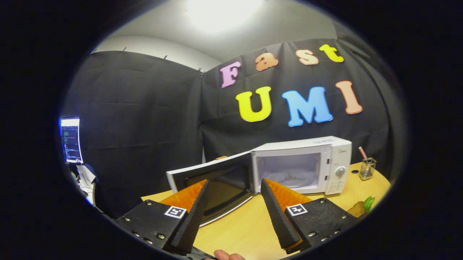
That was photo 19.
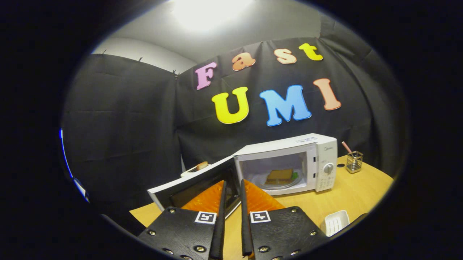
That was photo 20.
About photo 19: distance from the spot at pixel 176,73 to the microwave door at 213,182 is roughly 128.8 centimeters
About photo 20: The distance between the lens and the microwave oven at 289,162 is 58.2 centimeters.
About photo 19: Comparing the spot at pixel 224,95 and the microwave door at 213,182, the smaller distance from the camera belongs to the microwave door at 213,182.
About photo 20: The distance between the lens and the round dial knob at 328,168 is 29.6 centimeters.
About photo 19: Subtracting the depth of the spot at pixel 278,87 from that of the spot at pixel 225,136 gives 27.8 centimeters.
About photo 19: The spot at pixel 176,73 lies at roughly 101.5 centimeters from the camera.
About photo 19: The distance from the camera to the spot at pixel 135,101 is 68.9 centimeters.
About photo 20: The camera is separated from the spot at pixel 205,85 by 102.6 centimeters.
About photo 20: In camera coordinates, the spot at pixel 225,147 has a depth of 94.5 centimeters.
